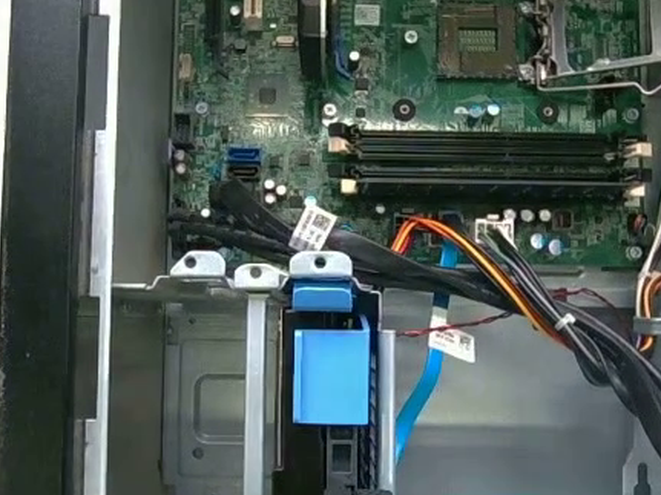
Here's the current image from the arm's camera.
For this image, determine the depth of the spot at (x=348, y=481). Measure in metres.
0.167

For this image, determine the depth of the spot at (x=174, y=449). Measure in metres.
0.309

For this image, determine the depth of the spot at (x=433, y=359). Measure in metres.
0.256

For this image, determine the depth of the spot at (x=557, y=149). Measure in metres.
0.313

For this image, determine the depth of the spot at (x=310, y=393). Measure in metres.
0.166

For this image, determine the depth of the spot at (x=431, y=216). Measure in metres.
0.305

